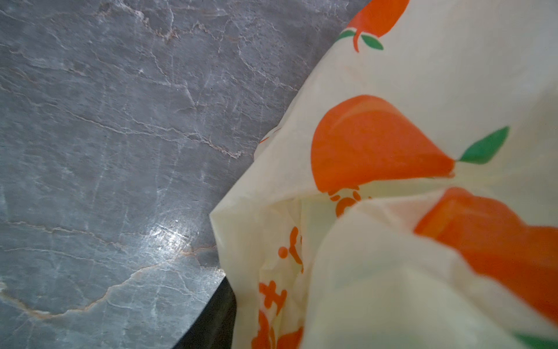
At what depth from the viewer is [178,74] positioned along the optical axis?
12.3 centimetres

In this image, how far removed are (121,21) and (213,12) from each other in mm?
54

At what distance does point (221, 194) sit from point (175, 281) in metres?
0.06

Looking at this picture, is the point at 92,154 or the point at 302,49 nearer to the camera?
the point at 92,154

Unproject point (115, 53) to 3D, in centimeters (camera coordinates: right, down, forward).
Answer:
(-9.8, -6.3, 11.6)

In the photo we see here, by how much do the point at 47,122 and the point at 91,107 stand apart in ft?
0.07

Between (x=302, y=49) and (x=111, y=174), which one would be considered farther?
(x=302, y=49)

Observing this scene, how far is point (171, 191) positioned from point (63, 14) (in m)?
0.11

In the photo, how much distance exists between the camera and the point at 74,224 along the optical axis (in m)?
0.11

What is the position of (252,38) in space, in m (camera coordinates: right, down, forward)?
(-0.018, -0.082, 0.133)

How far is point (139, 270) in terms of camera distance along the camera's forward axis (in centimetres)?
12.0

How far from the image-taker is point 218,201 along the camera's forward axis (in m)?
0.13

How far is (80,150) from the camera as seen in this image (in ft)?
0.37

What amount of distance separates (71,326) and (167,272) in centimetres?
5.6

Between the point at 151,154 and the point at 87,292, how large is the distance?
0.08 m

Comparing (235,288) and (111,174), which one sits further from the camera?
(111,174)

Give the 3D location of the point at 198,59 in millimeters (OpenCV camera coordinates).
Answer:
(-52, -65, 126)

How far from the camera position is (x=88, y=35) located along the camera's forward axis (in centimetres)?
11.3

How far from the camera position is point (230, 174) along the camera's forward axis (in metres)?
0.13

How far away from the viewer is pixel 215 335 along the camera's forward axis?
0.06 metres

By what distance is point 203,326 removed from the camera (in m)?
0.06
